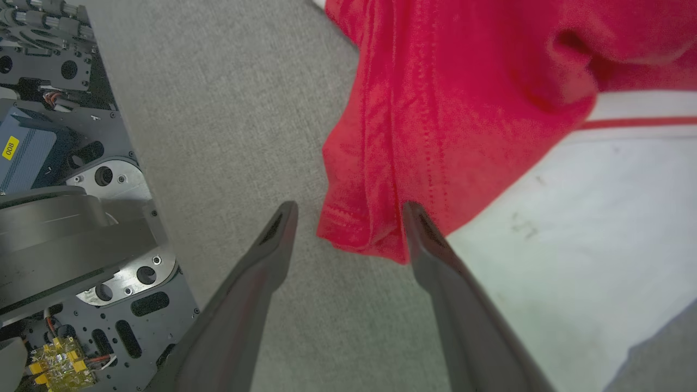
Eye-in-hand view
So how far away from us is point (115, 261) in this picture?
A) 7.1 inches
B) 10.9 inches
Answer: B
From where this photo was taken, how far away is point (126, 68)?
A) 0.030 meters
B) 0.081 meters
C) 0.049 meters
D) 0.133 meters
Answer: D
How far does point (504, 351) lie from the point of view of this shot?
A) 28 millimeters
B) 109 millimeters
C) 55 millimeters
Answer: C
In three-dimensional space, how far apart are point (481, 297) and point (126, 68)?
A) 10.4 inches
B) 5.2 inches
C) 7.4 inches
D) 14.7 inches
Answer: C
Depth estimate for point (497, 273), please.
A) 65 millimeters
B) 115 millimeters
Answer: B
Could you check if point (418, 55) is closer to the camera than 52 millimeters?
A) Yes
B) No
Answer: B
